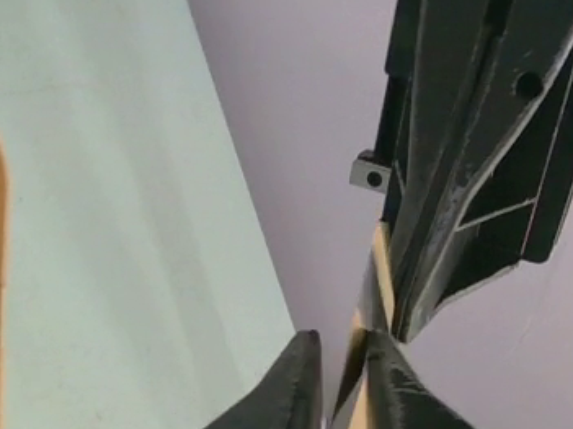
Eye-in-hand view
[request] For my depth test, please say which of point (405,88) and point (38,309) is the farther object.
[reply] point (38,309)
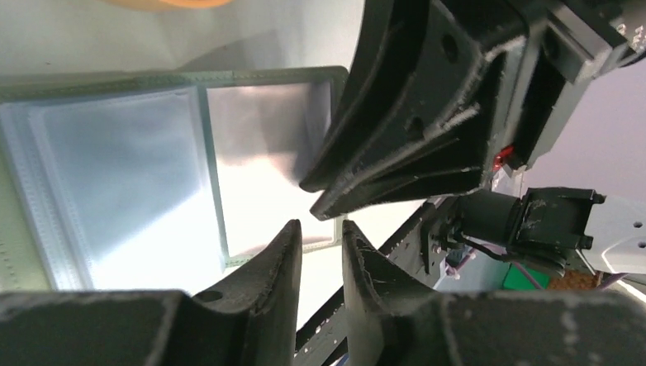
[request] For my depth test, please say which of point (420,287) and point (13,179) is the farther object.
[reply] point (13,179)
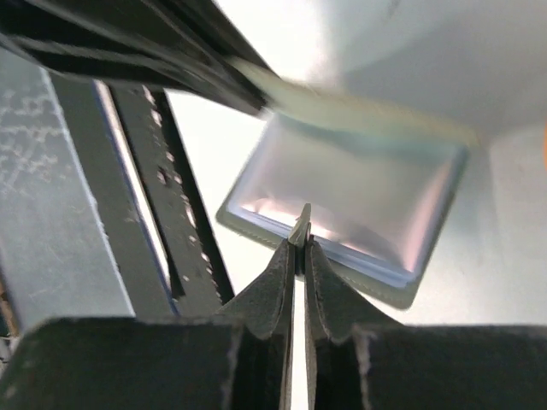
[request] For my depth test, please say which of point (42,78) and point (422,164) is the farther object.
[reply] point (42,78)
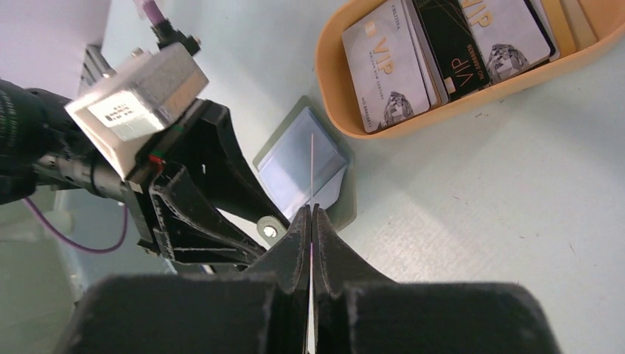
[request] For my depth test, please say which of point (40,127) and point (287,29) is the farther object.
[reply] point (287,29)
